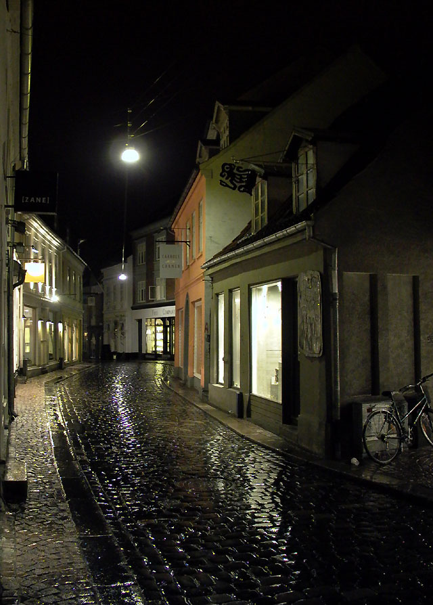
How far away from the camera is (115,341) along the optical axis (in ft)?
198

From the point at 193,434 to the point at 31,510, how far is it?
5880mm

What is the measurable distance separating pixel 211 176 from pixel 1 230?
12565mm

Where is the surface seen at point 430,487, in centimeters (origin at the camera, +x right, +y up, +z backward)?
(286, -247, -790)

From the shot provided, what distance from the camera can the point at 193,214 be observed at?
2389cm

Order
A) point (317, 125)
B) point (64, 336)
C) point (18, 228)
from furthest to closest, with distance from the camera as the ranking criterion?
point (64, 336) > point (317, 125) > point (18, 228)

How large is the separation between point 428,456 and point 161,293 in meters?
41.0

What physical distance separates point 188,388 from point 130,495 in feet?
52.1

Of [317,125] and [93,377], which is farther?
[93,377]

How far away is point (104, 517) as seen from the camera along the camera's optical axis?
23.4ft

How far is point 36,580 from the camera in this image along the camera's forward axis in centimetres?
505

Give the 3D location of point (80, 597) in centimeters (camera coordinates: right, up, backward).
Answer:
(-109, -236, -474)

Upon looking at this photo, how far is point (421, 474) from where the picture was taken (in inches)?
344

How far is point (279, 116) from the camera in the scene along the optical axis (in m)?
19.1

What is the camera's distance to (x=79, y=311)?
149 ft

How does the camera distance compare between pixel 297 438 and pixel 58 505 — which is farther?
pixel 297 438

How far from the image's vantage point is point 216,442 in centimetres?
1188

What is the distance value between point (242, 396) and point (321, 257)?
223 inches

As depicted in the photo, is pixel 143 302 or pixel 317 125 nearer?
pixel 317 125

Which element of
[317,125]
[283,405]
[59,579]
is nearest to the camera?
[59,579]

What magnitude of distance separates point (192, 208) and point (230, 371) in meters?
9.66

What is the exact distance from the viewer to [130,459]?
1030 centimetres

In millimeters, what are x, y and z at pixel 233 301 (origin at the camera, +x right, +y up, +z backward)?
(464, 28, -16562)
